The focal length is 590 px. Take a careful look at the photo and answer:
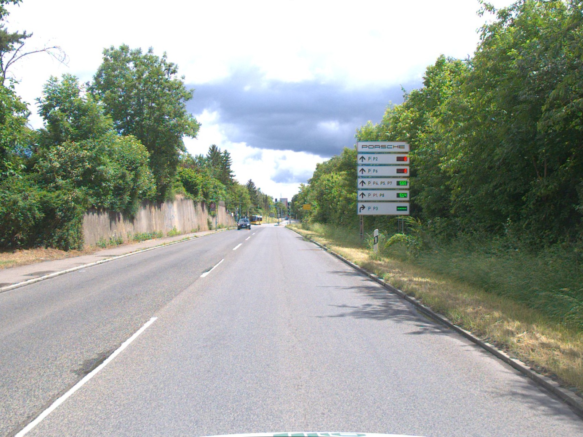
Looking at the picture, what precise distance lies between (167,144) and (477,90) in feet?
91.0

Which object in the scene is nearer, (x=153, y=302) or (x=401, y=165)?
(x=153, y=302)

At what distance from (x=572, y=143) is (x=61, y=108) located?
66.1ft

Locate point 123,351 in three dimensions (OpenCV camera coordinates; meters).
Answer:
(-1.95, 1.47, 6.83)

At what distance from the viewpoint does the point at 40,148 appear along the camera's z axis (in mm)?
25493

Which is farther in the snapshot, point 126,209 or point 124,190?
point 126,209

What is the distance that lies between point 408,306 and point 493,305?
142cm

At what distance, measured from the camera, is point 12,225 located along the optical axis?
21434 millimetres

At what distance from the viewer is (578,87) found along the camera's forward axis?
9.93 metres

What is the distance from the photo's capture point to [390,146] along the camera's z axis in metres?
28.1

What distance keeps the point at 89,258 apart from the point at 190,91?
72.0ft

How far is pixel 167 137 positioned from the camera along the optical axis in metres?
41.8

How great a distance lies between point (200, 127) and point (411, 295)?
113 ft

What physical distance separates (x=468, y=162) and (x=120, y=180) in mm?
18295

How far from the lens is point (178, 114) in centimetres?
4190

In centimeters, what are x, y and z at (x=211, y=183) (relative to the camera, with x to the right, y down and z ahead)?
(-975, -407, 7115)

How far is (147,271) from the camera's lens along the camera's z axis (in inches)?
668

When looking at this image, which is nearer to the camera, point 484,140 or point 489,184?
point 484,140

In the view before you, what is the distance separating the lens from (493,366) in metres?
6.17

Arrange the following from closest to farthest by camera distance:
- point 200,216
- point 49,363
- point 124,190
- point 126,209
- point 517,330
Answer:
point 49,363 → point 517,330 → point 124,190 → point 126,209 → point 200,216

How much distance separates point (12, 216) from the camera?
21.4m

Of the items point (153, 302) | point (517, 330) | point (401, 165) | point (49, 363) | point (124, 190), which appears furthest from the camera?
point (124, 190)

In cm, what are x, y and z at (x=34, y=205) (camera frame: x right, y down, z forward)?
(-946, -46, 2160)
